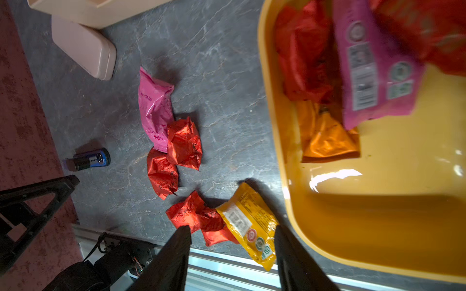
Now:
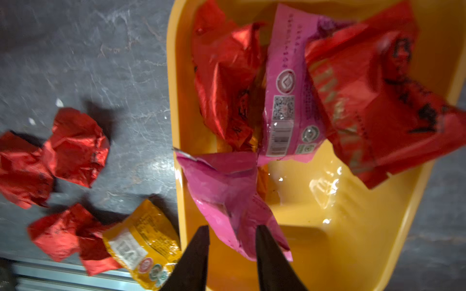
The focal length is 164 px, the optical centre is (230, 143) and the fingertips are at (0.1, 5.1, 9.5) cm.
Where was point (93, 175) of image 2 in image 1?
[198, 161]
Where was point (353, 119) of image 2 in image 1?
[451, 23]
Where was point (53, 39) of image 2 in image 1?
[176, 79]
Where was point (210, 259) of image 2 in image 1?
[314, 221]
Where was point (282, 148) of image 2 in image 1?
[370, 95]
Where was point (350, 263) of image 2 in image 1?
out of view
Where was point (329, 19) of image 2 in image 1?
out of view
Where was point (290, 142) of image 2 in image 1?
[378, 87]
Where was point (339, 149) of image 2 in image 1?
[446, 60]
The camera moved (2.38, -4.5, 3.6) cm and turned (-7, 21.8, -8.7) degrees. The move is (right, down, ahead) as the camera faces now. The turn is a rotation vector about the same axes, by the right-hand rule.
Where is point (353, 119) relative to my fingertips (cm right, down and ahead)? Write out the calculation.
In image 1: (451, 23)
Lens distortion: small, but non-square pixels can throw off triangulation
Depth ~ 9.7 cm
Right of the camera = (x - centre x) * depth / focal length = (353 - 230) * 9.7 / 164 = 7.3 cm
Down from the camera = (y - centre y) * depth / focal length = (119 - 143) * 9.7 / 164 = -1.4 cm
Offset = (right, down, depth) - fingertips = (7.3, -1.4, 9.7) - (0.1, 5.1, 9.5) = (7.2, -6.5, 0.2) cm
Between the fingers? no
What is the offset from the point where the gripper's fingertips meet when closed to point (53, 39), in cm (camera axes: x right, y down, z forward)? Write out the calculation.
In image 1: (176, 79)
Lens distortion: small
With the camera's turn undone = (176, 79) rotated by (7, -21.8, 8.7) degrees = (102, 20)
Shift in x = 102 - 53 = 49 px
Pixels from centre = 102 - 230 = -128 px
Depth = (focal length * move right - pixels from centre * move ahead) / shift = (164 * 2.38 - (-128) * 3.6) / 49 = (390.32 - (-460.8)) / 49 = 851.12 / 49 = 17.4 cm
Right of the camera ~ -18.9 cm
Down from the camera ~ -10.4 cm
Offset = (right, down, depth) - fingertips = (-18.9, -10.4, 17.4) - (0.1, 5.1, 9.5) = (-19.0, -15.5, 7.9) cm
Between the fingers? no
